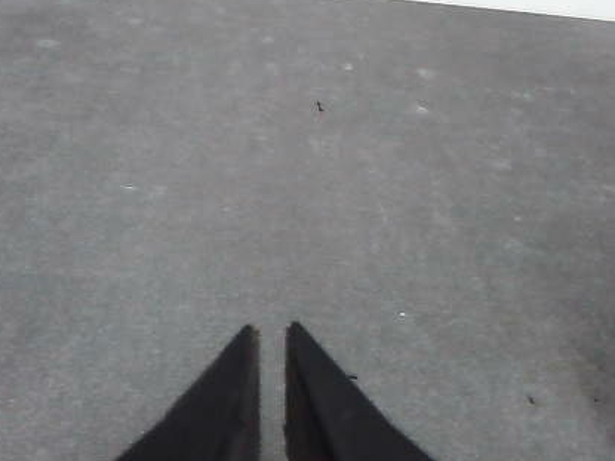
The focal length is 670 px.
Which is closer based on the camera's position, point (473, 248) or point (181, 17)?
point (473, 248)

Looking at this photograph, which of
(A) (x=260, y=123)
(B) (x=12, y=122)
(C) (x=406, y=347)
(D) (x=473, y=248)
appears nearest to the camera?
(C) (x=406, y=347)

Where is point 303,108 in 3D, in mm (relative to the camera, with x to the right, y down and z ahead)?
(-3, -86, 473)

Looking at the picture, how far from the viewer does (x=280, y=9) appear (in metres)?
0.639

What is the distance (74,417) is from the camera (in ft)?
0.800

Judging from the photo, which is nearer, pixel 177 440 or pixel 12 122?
pixel 177 440

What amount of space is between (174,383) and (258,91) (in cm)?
27.6

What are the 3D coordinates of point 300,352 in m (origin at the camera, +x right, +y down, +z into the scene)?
(-0.001, 0.020, 0.110)

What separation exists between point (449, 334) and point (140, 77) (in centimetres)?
29.7

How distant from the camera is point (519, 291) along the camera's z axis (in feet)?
1.114

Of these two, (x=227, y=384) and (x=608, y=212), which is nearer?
(x=227, y=384)

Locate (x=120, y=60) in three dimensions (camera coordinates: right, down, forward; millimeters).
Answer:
(-142, -130, 498)

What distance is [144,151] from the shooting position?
397mm

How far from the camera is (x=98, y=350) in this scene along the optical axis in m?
0.269

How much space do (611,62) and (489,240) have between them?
1.169 ft

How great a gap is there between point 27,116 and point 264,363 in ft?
0.793

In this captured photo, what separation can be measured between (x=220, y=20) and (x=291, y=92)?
0.499 feet

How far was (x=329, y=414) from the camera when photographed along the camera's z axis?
0.298 ft

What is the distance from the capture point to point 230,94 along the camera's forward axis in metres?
0.476

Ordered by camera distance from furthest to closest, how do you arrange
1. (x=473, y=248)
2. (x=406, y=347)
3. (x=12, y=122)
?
(x=12, y=122) > (x=473, y=248) > (x=406, y=347)

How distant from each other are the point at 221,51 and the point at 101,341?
326 millimetres

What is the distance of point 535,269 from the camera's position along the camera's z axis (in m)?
0.357

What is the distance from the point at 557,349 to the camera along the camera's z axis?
1.020ft
